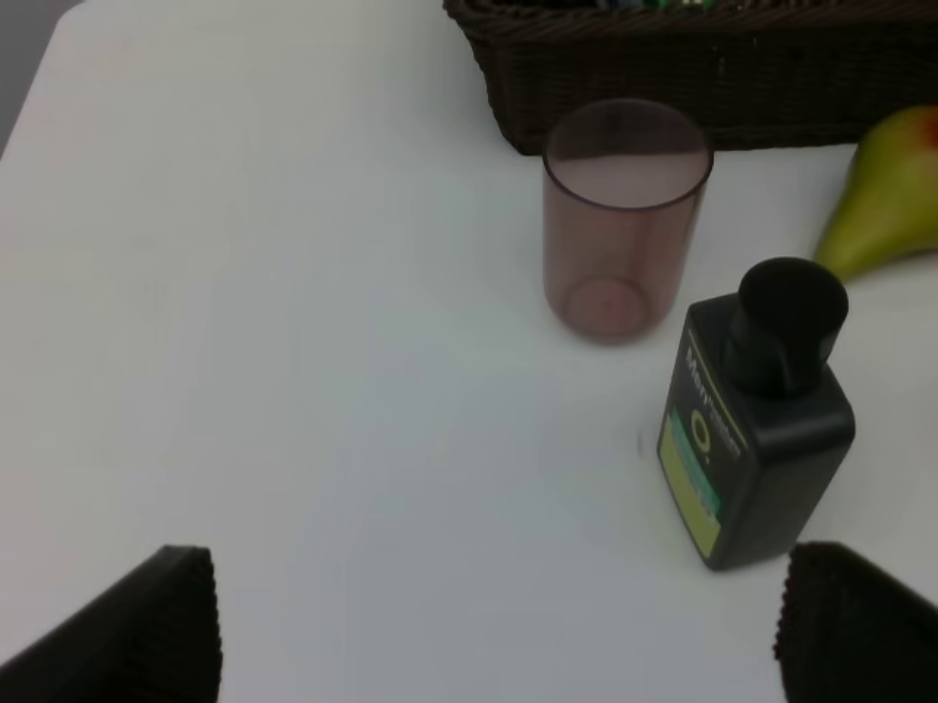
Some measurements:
The real-world length of the pink cup comes to approximately 10.4cm.
The pink cup is roughly 6.1cm across.
The straight-line distance between the pink cup at pixel (x=623, y=220) and the dark basket at pixel (x=704, y=75) is 13.4cm.
In this photo, of the pink cup and the pear, the one closer to the camera is the pink cup.
